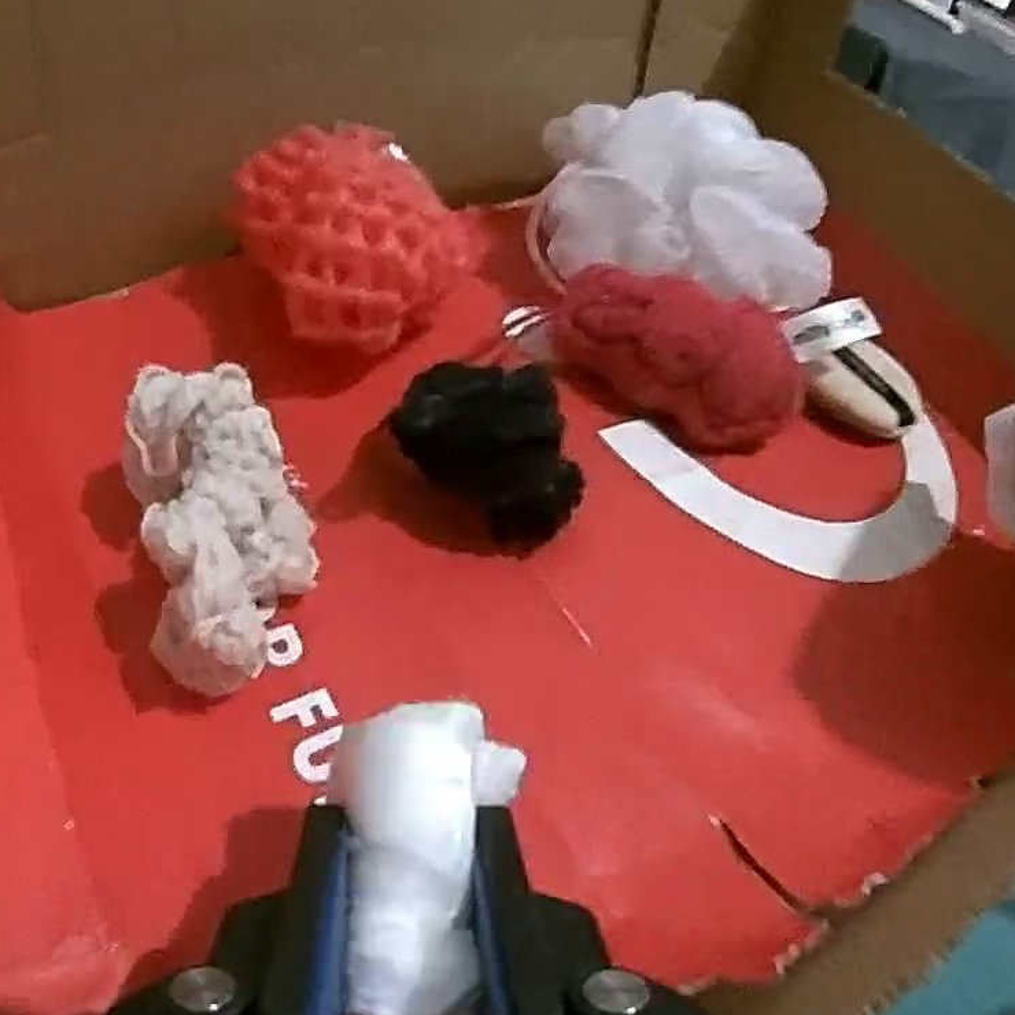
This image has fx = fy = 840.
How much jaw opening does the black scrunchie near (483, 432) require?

3cm

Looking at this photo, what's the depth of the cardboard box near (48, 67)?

17cm

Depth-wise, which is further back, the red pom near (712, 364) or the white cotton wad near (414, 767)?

the red pom

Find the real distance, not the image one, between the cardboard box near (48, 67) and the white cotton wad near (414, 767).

20cm

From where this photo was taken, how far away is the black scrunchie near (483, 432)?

17cm

